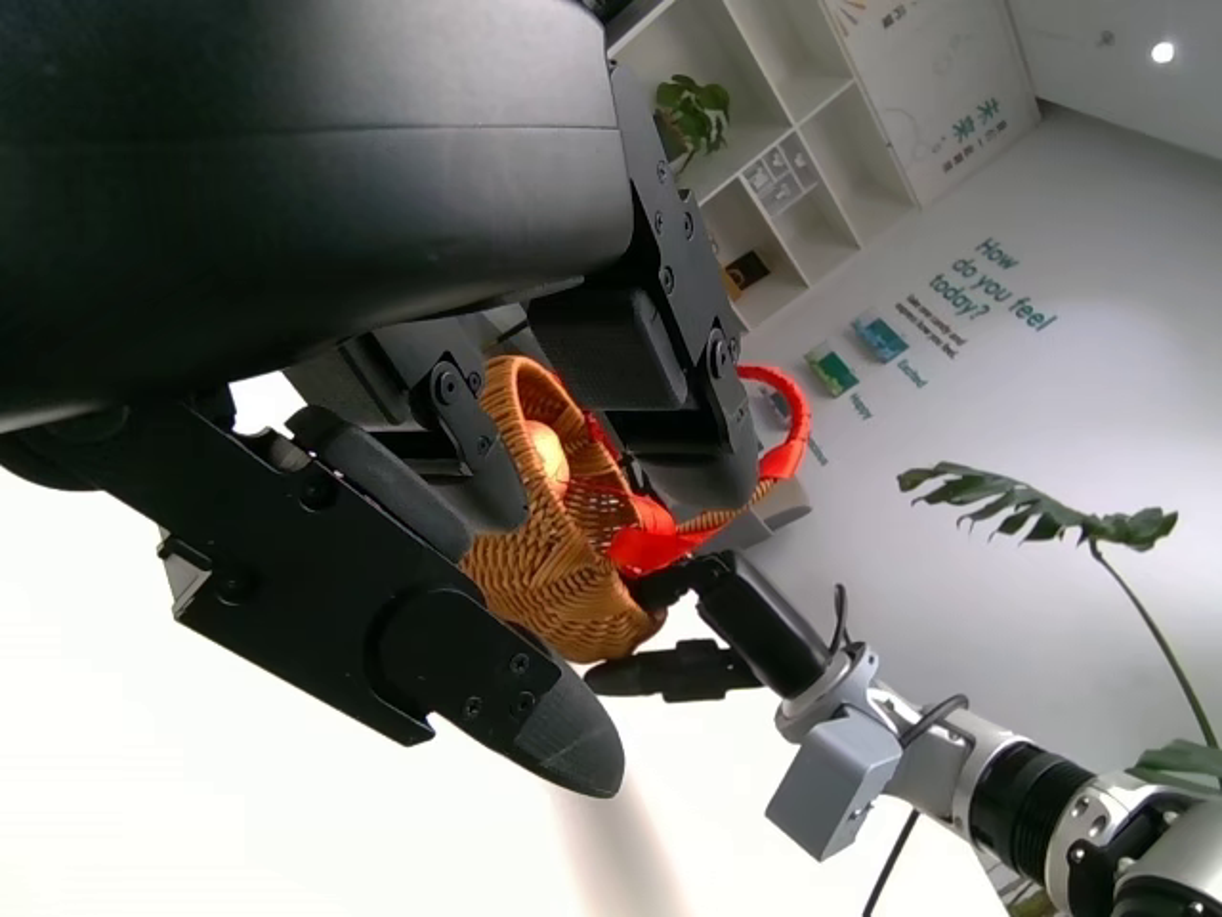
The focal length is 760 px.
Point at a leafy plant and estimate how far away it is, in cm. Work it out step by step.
Location: (694, 113)
Edge pixels: (692, 79), (692, 159)
Size in the image = 159 - 79 = 80 px
True size ≈ 36.2 cm
Depth = focal length * true size / size in the image = 760 * 36.2 / 80 = 343.9 cm
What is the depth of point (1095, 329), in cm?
294.3
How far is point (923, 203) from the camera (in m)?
3.838
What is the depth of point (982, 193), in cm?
362.6
